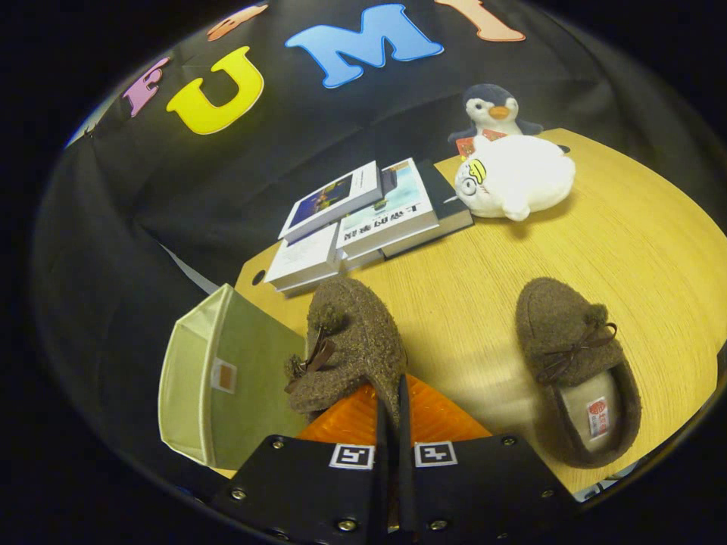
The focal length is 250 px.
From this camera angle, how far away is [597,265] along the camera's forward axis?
8.14 inches

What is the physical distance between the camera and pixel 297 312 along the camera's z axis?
44.9 centimetres

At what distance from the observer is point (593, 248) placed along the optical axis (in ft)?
0.729

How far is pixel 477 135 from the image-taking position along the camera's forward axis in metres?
0.346

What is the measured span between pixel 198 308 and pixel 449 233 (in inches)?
16.64

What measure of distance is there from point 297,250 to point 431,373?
34.7 cm

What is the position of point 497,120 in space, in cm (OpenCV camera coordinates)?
(21.3, -30.3, 30.0)

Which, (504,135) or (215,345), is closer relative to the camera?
(215,345)

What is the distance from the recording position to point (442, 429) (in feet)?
0.252

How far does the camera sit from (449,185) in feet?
1.345

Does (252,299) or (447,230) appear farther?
(252,299)

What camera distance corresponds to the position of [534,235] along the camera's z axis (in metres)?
0.289

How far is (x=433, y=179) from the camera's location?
448 millimetres

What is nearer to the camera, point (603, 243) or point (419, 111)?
point (603, 243)

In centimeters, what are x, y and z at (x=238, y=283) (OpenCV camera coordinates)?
(-39.8, 3.5, 71.6)

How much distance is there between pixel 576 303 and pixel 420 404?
17.0 cm

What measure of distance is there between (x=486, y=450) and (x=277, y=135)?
78.9 cm
